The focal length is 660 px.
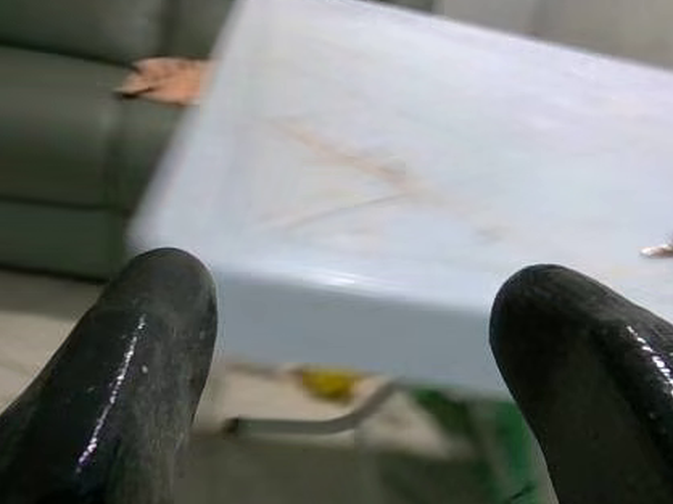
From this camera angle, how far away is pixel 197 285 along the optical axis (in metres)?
0.093

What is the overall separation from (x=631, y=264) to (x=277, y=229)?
172mm

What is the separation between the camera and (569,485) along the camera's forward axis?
0.085 metres

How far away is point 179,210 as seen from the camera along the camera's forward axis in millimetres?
263

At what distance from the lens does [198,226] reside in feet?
0.841

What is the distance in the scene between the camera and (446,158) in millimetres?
397

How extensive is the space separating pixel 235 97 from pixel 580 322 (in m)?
0.355

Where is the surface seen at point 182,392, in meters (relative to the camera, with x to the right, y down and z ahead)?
(-0.019, 0.017, 0.081)

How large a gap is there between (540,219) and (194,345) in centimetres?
28.5

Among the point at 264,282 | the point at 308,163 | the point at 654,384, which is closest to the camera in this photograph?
the point at 654,384

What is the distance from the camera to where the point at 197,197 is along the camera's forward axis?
0.907 feet

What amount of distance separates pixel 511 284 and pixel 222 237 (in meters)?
0.170

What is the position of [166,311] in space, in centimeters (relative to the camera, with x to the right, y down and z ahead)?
(-2.1, 0.7, 7.9)

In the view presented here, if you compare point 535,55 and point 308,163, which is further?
point 535,55

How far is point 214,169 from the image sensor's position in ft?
1.004

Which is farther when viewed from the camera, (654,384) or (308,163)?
(308,163)

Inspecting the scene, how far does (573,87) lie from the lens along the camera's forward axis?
0.700m

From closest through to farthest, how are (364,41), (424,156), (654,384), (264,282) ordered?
(654,384), (264,282), (424,156), (364,41)

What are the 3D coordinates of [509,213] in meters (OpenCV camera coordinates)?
(0.089, -0.020, 0.342)

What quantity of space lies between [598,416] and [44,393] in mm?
60

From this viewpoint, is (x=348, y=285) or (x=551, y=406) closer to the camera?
(x=551, y=406)

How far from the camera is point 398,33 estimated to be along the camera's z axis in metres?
0.742
